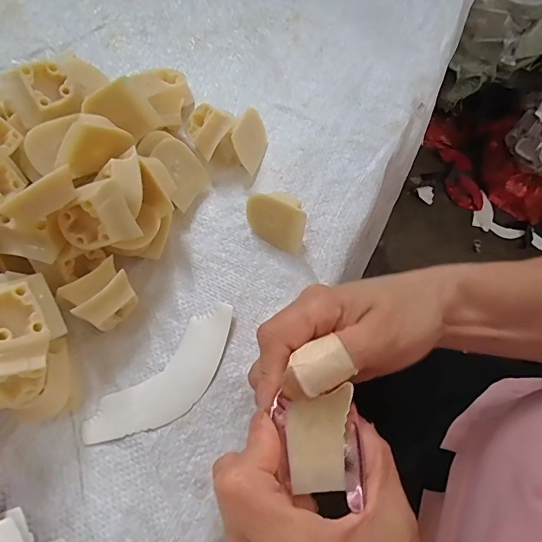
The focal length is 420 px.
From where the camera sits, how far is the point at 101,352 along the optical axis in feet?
0.926

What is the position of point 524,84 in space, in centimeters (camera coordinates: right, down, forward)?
(65.5, -48.2, 109.9)

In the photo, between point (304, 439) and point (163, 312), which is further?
point (163, 312)

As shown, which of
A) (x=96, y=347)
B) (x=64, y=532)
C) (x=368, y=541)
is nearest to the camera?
(x=368, y=541)

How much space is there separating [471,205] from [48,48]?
1.080 meters

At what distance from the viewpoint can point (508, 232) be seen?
1.148 meters

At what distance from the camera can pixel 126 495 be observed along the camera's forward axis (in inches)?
9.72

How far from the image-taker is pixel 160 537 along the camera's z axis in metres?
0.238

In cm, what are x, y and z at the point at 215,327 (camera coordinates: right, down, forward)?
(-3.7, 3.8, 28.5)

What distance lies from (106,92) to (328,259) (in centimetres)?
18.7

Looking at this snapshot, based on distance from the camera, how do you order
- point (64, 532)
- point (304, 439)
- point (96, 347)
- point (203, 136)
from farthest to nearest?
1. point (203, 136)
2. point (96, 347)
3. point (64, 532)
4. point (304, 439)

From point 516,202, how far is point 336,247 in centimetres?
105.9

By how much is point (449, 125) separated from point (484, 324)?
1126mm

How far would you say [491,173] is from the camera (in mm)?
1164

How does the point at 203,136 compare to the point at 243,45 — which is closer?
the point at 203,136

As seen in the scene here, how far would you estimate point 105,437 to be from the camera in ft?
0.850

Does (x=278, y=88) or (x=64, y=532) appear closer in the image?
(x=64, y=532)

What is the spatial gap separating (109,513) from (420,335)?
0.658 feet

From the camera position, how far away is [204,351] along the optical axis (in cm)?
28.0

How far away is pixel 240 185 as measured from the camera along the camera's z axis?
337 millimetres

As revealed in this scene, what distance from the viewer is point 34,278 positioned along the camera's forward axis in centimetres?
23.9

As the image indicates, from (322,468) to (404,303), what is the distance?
0.086 m

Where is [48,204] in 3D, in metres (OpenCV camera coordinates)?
(-0.127, -0.038, 0.243)
